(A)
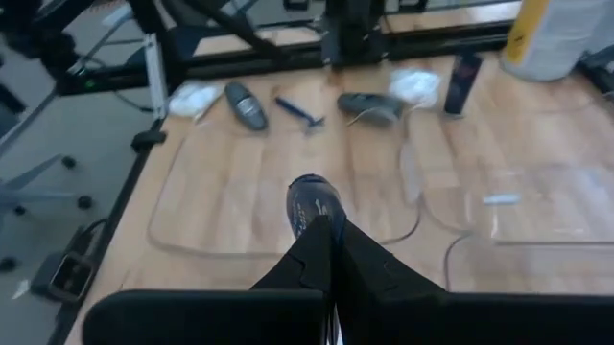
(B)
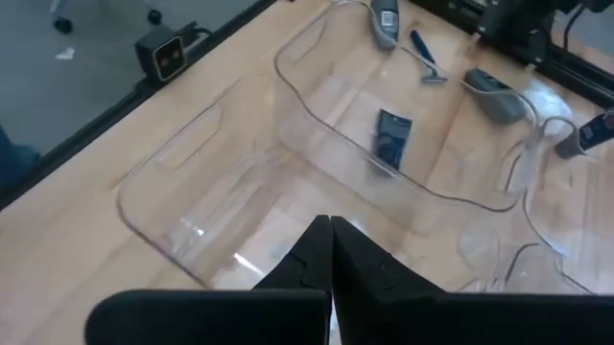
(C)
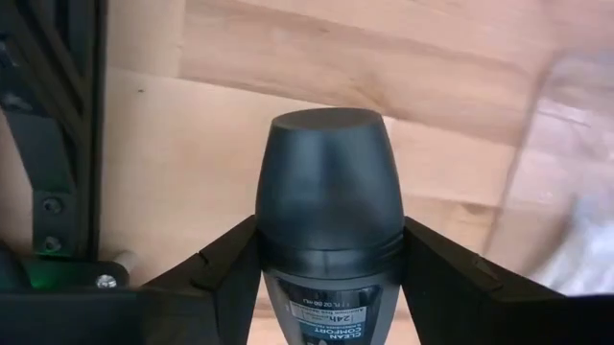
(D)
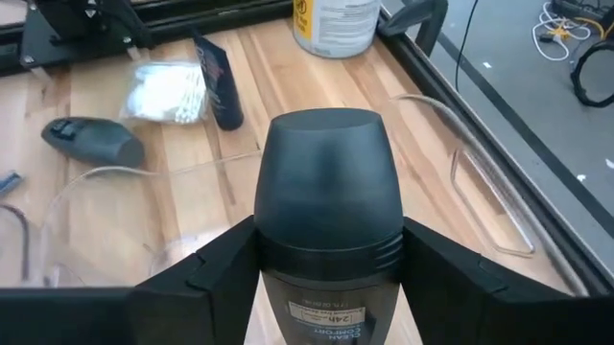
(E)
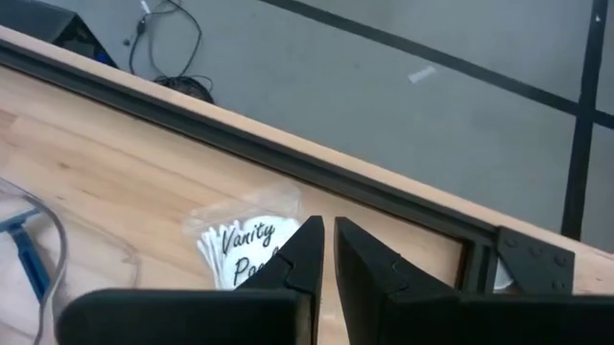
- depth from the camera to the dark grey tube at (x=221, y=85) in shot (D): 11.0 inches
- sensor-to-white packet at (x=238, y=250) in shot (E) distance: 9.4 inches
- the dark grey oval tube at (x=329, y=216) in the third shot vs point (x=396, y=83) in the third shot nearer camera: the dark grey oval tube at (x=329, y=216) in the third shot
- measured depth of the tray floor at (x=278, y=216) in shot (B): 13.0 inches
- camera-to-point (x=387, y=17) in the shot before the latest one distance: 15.6 inches
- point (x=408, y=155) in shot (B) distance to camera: 15.9 inches
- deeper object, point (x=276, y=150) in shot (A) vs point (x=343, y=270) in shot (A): point (x=276, y=150) in shot (A)
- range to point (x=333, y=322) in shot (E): 9.7 inches
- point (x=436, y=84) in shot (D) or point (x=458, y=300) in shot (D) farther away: point (x=436, y=84) in shot (D)
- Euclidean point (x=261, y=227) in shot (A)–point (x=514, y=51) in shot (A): 19.7 inches
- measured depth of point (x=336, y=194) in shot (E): 11.0 inches
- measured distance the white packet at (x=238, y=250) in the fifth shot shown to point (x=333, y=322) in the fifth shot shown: 3.7 inches
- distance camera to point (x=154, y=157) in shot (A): 20.3 inches
